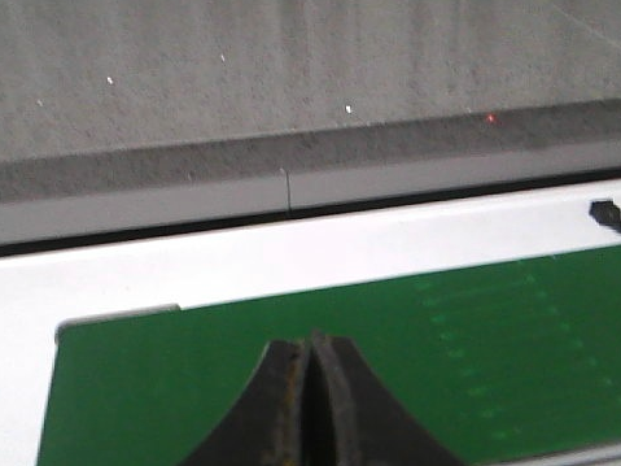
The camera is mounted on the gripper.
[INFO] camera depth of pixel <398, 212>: 24.6 in.
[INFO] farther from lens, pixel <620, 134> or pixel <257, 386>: Pixel <620, 134>.
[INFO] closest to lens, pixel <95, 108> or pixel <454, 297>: Pixel <454, 297>.
